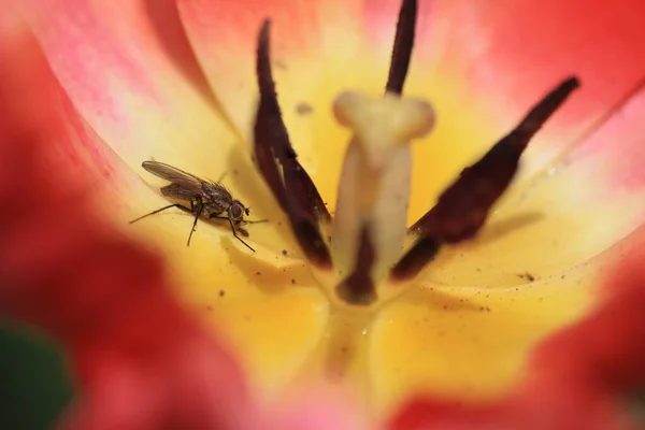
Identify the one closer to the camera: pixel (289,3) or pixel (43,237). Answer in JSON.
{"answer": "pixel (43,237)"}

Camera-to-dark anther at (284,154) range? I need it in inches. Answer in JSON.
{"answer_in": 4.0}

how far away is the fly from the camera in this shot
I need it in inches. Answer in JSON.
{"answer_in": 4.1}

